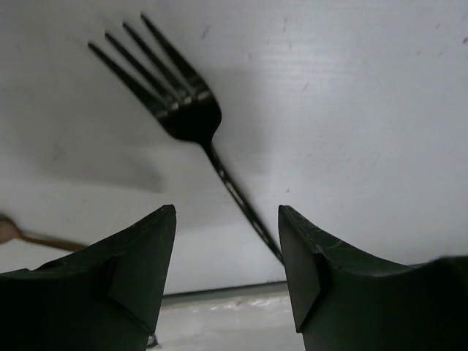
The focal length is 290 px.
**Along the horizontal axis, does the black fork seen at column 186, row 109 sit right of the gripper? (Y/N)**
N

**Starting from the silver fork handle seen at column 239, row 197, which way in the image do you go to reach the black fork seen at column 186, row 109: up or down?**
up

